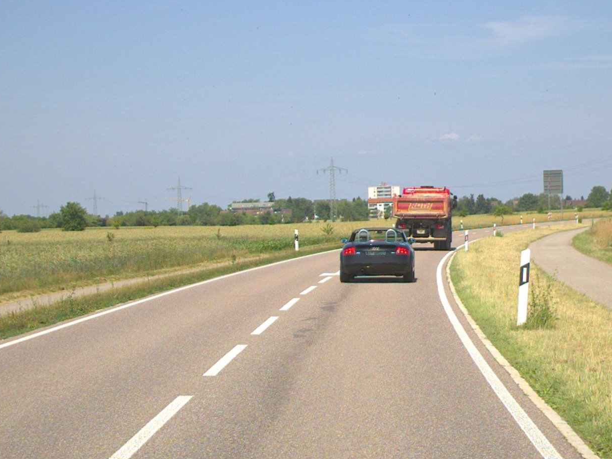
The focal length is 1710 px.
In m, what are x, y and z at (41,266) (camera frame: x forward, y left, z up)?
(54.07, 8.33, -1.17)

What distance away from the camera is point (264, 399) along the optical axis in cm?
1430

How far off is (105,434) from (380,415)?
90.5 inches

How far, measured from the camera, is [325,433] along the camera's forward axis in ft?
39.7

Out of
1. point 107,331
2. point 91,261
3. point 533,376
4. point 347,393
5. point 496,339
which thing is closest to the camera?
point 347,393

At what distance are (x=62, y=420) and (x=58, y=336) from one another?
29.3 feet

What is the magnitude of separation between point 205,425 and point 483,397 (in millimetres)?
3025

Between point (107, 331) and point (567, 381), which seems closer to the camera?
point (567, 381)

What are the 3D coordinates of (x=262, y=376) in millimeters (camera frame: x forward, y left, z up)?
(16443, 414, -1404)

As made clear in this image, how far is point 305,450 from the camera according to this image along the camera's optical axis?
11.2m

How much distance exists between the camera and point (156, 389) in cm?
1513

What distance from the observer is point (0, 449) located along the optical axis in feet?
37.0

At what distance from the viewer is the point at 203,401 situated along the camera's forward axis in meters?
14.2

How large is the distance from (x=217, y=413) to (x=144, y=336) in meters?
8.58

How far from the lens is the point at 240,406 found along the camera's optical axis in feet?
45.4

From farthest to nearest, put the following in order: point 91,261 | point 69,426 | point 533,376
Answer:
point 91,261 → point 533,376 → point 69,426

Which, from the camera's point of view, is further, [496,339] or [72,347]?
[496,339]

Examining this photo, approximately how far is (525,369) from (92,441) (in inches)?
274

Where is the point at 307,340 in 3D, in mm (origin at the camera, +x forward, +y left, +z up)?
(21131, -16, -1369)

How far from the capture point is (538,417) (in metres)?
13.1

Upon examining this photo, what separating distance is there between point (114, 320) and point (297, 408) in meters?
12.0

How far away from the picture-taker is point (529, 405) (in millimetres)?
13938

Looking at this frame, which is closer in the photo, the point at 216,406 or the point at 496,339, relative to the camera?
the point at 216,406
